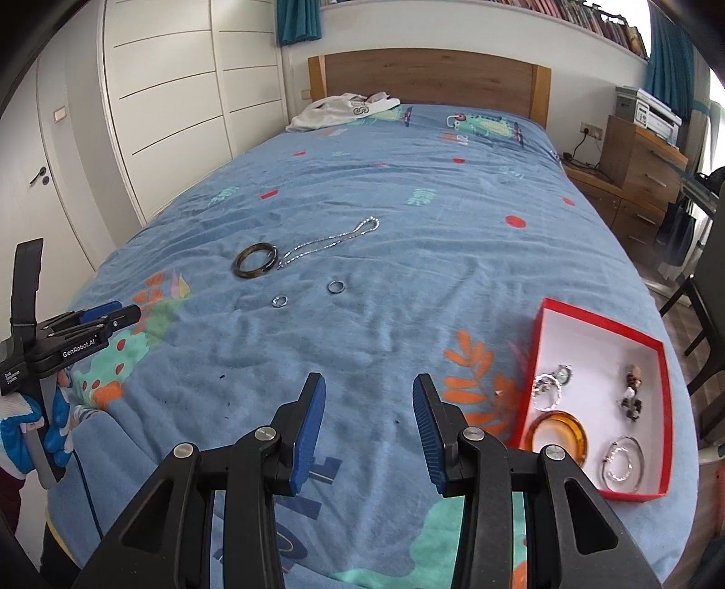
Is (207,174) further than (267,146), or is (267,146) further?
(207,174)

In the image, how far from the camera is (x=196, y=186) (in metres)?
0.789

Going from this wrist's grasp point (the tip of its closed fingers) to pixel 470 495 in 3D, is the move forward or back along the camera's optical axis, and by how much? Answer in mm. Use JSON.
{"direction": "back", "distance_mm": 74}

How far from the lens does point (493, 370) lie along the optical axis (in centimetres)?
26.3

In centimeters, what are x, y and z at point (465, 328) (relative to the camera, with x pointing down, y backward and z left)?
(2.2, -30.2, -10.8)

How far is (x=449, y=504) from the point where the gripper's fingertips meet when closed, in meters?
0.149

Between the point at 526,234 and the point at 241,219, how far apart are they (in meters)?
0.558

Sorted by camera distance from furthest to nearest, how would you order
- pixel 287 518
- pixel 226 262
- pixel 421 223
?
pixel 421 223
pixel 226 262
pixel 287 518

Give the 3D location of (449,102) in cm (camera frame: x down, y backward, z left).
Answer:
(-124.8, -130.2, -48.8)

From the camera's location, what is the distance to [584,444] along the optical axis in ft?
0.612

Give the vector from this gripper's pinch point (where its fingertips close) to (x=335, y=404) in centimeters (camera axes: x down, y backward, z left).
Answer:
(5.5, -12.5, 3.3)

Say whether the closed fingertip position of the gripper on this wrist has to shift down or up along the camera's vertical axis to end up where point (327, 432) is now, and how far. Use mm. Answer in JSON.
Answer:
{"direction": "down", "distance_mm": 76}

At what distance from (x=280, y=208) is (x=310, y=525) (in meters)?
0.538

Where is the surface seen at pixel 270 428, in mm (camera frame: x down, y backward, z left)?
(37, -78, 31)

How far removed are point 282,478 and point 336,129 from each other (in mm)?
1396

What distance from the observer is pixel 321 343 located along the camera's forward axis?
30.1cm

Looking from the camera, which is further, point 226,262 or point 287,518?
point 226,262

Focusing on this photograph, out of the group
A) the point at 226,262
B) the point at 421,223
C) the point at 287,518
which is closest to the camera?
the point at 287,518

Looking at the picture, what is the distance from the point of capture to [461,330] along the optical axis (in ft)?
0.987

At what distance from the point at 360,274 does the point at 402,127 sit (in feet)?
3.579

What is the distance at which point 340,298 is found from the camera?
0.344 m

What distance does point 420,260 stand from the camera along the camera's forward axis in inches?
15.25

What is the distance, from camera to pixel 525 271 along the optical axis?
1.205 ft

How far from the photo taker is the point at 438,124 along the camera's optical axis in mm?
1090

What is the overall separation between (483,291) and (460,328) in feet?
0.247

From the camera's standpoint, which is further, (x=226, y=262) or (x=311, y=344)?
(x=226, y=262)

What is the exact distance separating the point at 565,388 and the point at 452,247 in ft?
0.858
